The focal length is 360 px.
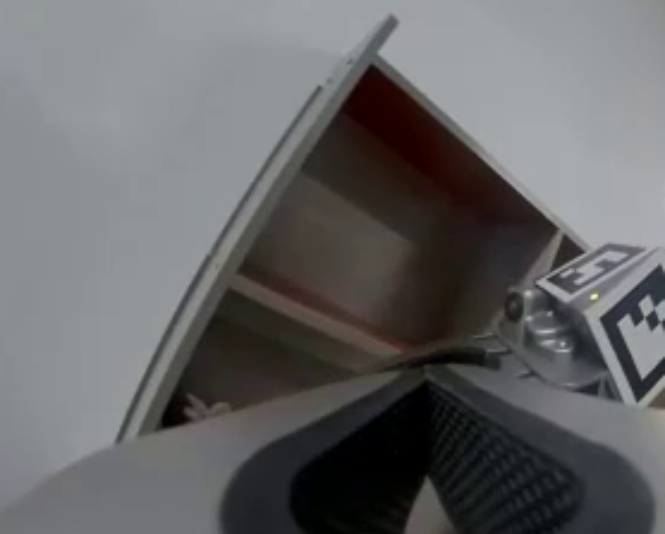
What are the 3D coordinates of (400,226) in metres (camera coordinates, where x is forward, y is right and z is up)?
(0.451, 0.086, 0.051)

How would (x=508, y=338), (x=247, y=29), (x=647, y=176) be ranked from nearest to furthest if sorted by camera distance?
(x=508, y=338), (x=247, y=29), (x=647, y=176)

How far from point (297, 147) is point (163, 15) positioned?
0.242 metres

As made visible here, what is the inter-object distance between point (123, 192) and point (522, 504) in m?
0.400

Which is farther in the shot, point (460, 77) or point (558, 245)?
point (460, 77)

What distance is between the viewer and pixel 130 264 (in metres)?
0.365

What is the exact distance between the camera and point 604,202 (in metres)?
0.624

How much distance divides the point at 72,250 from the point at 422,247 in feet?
1.318

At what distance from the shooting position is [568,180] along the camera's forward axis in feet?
1.867

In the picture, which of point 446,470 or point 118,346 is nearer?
point 446,470

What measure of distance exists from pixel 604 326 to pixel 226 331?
0.348 m

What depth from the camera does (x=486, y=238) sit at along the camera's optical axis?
48.6 cm

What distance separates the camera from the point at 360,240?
1.433 feet

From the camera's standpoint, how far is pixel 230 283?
10.64 inches

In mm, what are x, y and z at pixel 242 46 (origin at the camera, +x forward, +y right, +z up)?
(357, -109, 240)

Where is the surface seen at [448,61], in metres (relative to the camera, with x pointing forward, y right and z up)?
(0.443, 0.161, 0.295)

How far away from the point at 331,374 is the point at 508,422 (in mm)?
376

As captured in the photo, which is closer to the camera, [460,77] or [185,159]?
[185,159]

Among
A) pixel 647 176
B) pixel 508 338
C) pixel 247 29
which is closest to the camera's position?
pixel 508 338

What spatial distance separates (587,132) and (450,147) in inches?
18.39

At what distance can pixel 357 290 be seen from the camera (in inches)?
17.61

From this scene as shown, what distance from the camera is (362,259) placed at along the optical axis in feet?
1.449

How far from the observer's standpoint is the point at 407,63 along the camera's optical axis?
424mm
